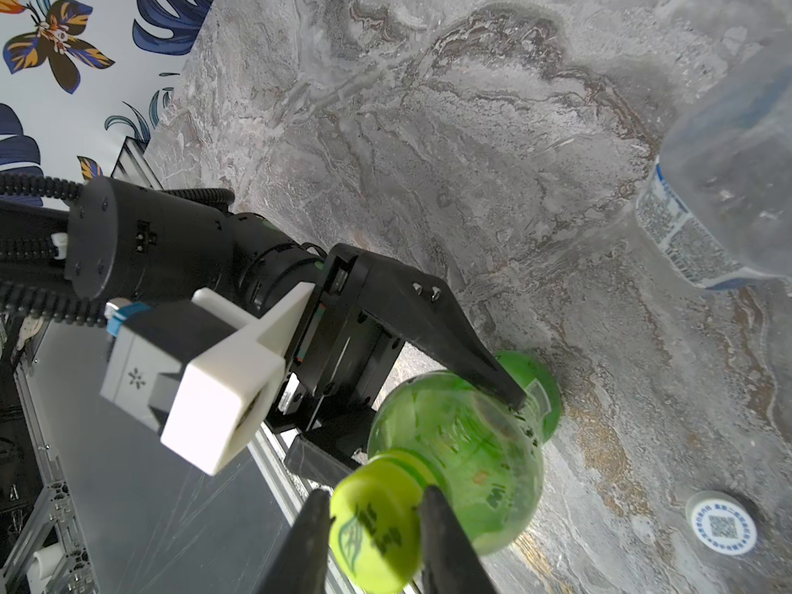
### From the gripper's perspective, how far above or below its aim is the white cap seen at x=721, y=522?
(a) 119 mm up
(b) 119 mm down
b

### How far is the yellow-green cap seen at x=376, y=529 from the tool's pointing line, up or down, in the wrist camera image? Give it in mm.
4 mm down

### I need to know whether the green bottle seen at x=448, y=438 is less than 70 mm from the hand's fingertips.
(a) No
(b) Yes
b

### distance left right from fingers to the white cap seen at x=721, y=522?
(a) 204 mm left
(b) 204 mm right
b

